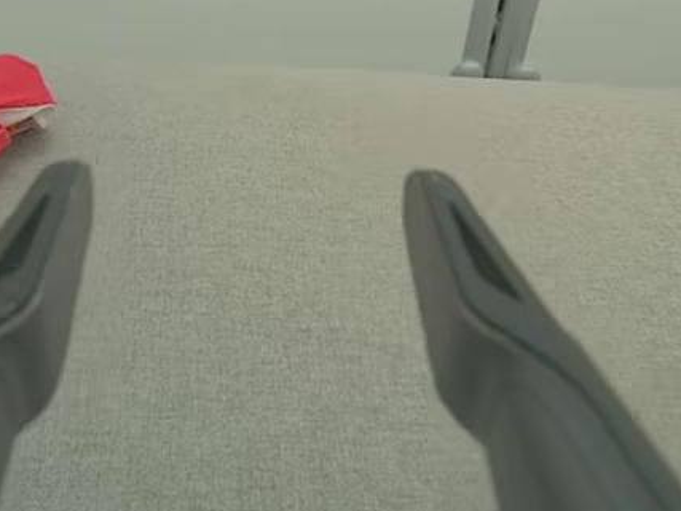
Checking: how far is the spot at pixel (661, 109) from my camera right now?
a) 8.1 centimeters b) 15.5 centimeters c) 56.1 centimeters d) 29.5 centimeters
c) 56.1 centimeters
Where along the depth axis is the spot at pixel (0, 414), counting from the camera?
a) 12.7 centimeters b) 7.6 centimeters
b) 7.6 centimeters
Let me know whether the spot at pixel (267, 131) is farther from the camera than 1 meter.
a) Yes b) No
b) No
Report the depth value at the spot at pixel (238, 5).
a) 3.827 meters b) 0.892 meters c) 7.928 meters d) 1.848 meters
b) 0.892 meters
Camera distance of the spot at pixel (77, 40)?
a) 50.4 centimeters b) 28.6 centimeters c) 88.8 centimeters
c) 88.8 centimeters
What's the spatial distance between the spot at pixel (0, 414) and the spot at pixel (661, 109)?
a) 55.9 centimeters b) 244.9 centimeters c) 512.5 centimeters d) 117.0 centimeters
a) 55.9 centimeters
